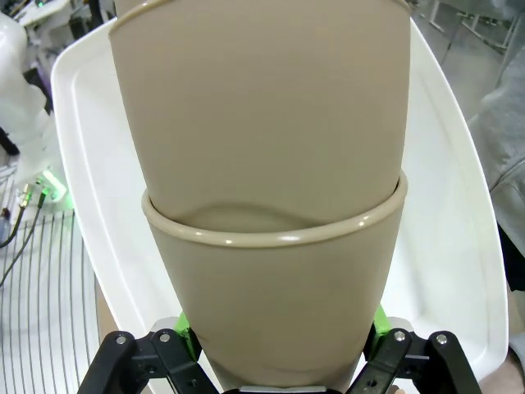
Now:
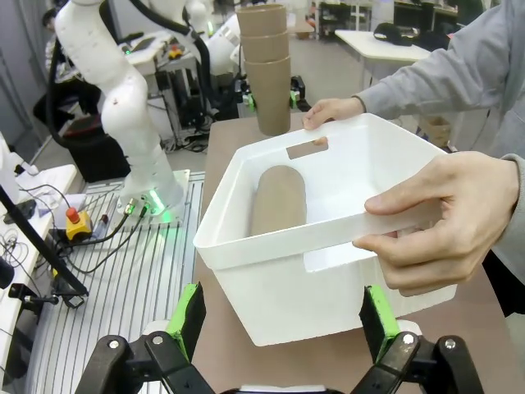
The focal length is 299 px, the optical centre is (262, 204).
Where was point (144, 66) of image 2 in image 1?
[59, 16]
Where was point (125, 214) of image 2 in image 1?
[21, 207]
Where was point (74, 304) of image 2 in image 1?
out of view
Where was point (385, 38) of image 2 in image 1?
out of view
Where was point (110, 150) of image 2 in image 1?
hidden
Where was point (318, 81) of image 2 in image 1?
hidden
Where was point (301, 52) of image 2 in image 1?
out of view
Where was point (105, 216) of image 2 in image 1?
[6, 210]
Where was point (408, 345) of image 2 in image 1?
on the gripper
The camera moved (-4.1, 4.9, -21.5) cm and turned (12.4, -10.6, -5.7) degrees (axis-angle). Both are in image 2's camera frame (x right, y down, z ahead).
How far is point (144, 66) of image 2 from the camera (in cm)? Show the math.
Same point in image 1: (59, 16)
Lens distortion: too large to triangulate
Depth by eye ≈ 208.7 cm
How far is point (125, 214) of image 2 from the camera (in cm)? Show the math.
Same point in image 1: (21, 207)
Lens distortion: too large to triangulate
Depth by eye ≈ 80.7 cm
